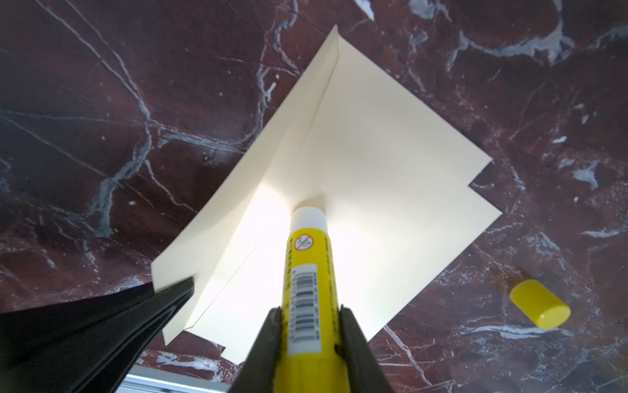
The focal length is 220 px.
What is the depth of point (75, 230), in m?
0.136
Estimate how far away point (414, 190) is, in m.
0.141
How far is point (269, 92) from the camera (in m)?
0.112
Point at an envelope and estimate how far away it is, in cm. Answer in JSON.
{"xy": [373, 153], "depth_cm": 12.9}
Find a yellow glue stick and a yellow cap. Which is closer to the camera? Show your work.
Yellow glue stick: pixel (308, 266), depth ≈ 9.8 cm
Yellow cap: pixel (540, 305), depth ≈ 17.1 cm
Depths: 9.8 < 17.1
Answer: yellow glue stick
